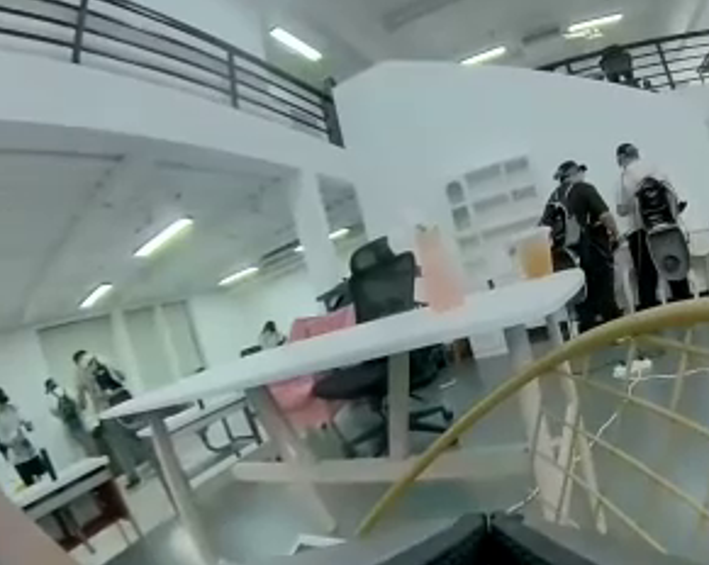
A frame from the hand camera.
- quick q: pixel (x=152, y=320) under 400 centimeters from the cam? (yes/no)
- No
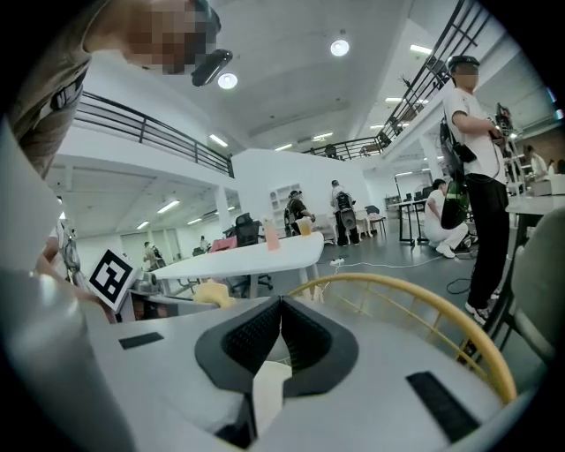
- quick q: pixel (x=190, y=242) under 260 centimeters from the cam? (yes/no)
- No
